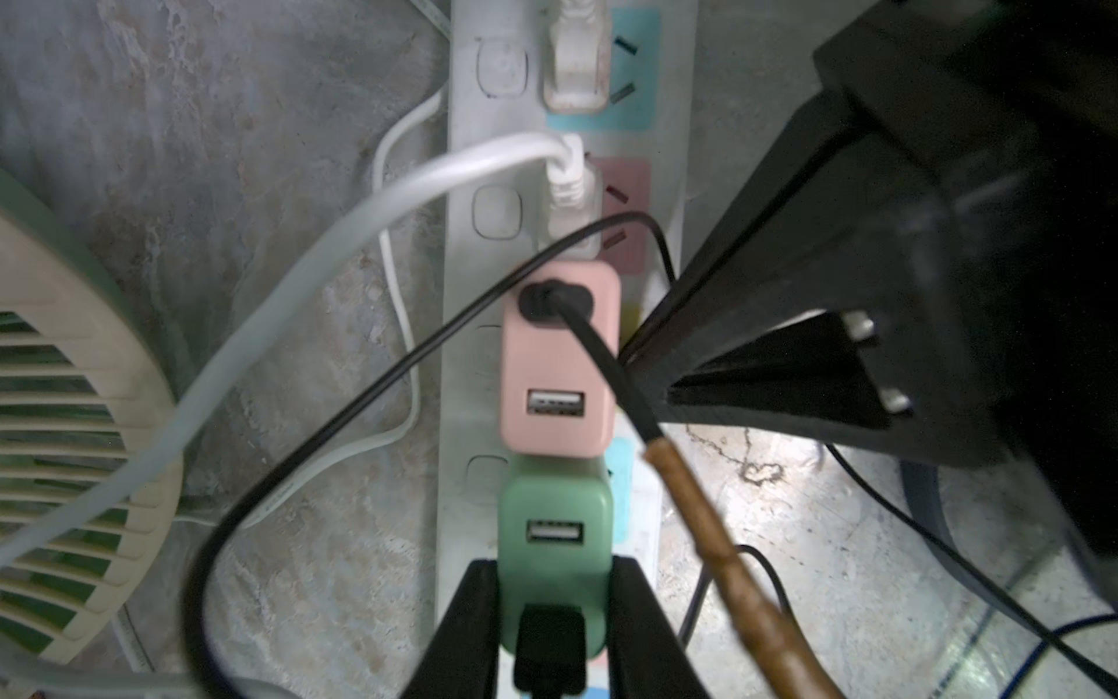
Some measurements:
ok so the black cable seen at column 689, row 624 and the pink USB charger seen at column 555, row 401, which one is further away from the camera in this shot black cable
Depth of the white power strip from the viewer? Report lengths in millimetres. 124
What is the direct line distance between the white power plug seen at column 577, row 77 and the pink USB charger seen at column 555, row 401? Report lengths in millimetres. 92
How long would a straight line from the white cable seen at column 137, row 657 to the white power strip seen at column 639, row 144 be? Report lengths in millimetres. 301
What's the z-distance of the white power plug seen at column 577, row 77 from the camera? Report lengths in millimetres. 116
